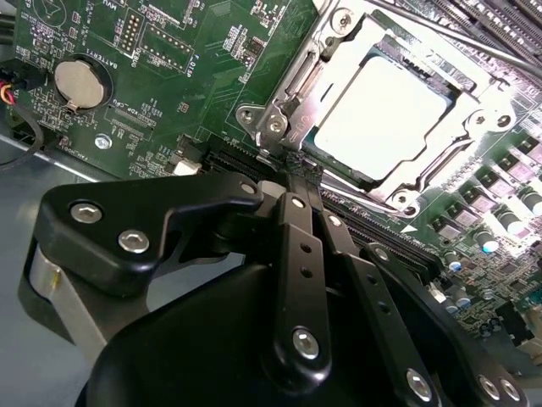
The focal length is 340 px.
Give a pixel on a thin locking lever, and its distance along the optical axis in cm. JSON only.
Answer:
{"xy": [449, 157], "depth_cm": 14.7}

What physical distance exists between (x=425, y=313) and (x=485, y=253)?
116mm

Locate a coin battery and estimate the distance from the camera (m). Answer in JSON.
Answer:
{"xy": [78, 82], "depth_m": 0.136}

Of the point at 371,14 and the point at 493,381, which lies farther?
the point at 371,14

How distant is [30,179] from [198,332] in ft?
0.453

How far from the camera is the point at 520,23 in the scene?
119 mm

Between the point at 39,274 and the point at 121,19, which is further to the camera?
the point at 121,19

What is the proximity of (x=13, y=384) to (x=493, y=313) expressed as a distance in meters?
0.361

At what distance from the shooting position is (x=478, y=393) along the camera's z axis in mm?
72

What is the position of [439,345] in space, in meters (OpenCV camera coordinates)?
(0.045, 0.038, 0.088)

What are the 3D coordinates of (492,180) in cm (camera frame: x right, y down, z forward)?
(10.2, -1.0, 15.2)

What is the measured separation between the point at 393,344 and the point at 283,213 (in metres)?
0.050

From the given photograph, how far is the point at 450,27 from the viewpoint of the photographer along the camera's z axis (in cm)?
12.1

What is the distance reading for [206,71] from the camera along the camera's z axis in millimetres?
137

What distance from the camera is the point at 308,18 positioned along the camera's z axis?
0.124 m

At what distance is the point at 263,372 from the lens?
0.203 ft

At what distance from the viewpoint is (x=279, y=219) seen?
10.5 cm

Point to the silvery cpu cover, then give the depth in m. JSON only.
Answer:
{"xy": [284, 94], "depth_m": 0.135}

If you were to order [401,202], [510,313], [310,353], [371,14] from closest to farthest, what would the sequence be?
[310,353] → [371,14] → [401,202] → [510,313]

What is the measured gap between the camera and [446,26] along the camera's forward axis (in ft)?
0.398
